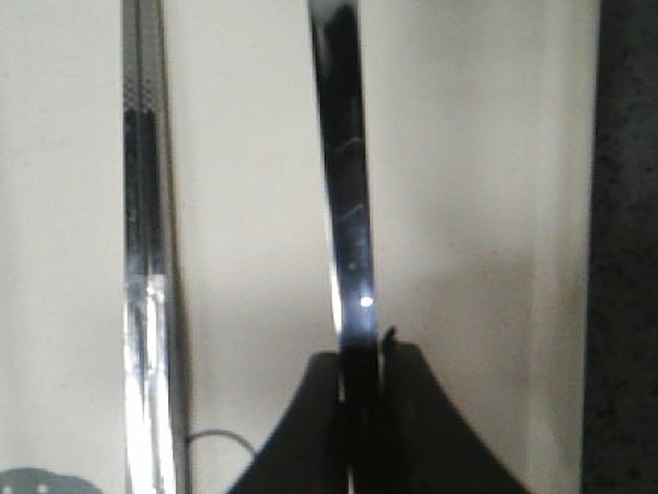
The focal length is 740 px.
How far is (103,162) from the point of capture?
0.169 m

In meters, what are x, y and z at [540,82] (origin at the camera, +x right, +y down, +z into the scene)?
(0.042, -0.033, 0.147)

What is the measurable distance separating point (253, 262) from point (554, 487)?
75 mm

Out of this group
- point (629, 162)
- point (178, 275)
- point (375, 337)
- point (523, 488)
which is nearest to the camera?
point (523, 488)

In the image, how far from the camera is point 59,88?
17.0cm

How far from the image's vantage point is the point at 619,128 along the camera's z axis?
0.484ft

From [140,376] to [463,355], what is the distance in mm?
71

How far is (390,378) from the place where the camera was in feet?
0.337

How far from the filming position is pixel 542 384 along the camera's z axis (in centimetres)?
14.9

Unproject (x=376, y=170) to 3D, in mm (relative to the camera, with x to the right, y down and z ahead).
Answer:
(10, -16, 157)

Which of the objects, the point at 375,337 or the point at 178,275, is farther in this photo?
the point at 178,275

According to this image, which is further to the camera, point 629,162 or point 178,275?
point 178,275

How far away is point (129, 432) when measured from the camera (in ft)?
0.556

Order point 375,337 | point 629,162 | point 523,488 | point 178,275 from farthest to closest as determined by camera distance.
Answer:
point 178,275
point 629,162
point 375,337
point 523,488

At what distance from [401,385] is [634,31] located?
9.3cm

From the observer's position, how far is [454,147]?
0.153 meters

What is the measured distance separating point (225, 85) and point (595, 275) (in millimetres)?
88

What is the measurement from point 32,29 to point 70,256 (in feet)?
0.173

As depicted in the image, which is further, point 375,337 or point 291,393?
point 291,393

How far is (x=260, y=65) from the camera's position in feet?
0.528

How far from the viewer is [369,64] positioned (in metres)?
0.156

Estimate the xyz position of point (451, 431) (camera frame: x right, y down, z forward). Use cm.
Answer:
(1.4, 2.1, 8.8)

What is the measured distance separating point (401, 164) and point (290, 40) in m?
0.036
